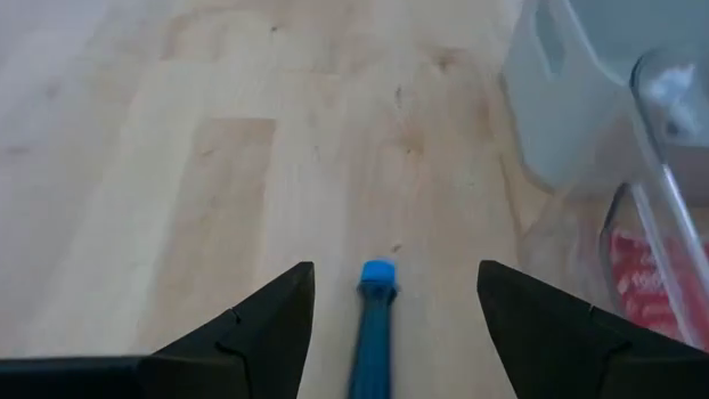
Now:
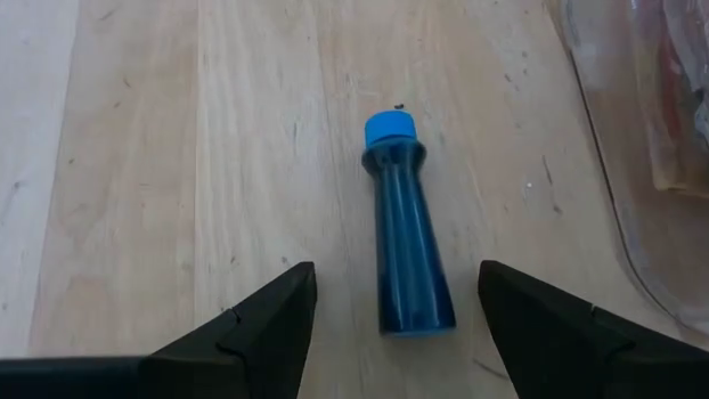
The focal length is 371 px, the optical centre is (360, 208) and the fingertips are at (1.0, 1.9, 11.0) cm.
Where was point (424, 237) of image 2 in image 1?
[384, 353]
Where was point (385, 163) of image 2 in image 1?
[370, 296]
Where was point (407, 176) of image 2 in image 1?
[382, 308]
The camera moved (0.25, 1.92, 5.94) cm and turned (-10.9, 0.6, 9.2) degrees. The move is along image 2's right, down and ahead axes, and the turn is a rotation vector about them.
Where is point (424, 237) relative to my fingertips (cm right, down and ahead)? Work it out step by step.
Same point in image 1: (384, 353)
Lens distortion: small
With the camera's turn undone = (384, 353) rotated by (10.9, -0.6, -9.2) degrees = (395, 272)
Disparity in y = 272 − 237 = 35 px
Pixels from centre = 272 − 208 = 64 px
Depth = (focal length × move down − pixels from centre × move ahead) ÷ disparity = (371 × 1.92 − 64 × 5.94) ÷ 35 = (712.32 − 380.16) ÷ 35 = 332.16 ÷ 35 = 9.5 cm
Right of the camera = (x − centre x) × depth ÷ focal length = (424 − 360) × 9.5 ÷ 371 = 1.6 cm
Down from the camera = (y − centre y) × depth ÷ focal length = (237 − 208) × 9.5 ÷ 371 = 0.7 cm
From the fingertips = (right, down, depth) − fingertips = (1.6, 0.7, 9.5) − (1.0, 1.9, 11.0) = (0.6, -1.2, -1.5) cm
Would the fingertips close on that exact spot? maybe
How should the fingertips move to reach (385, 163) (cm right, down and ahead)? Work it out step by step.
Same point in image 1: (370, 296)
Lens distortion: small
With the camera's turn undone = (370, 296) rotated by (10.9, -0.6, -9.2) degrees = (374, 222)
Disparity in y = 222 − 163 = 59 px
Pixels from centre = 222 − 208 = 14 px
Depth = (focal length × move down − pixels from centre × move ahead) ÷ disparity = (371 × 1.92 − 14 × 5.94) ÷ 59 = (712.32 − 83.16) ÷ 59 = 629.16 ÷ 59 = 10.7 cm
Right of the camera = (x − centre x) × depth ÷ focal length = (385 − 360) × 10.7 ÷ 371 = 0.7 cm
Down from the camera = (y − centre y) × depth ÷ focal length = (163 − 208) × 10.7 ÷ 371 = -1.3 cm
From the fingertips = (right, down, depth) − fingertips = (0.7, -1.3, 10.7) − (1.0, 1.9, 11.0) = (-0.3, -3.2, -0.3) cm
Would the fingertips close on that exact spot? no
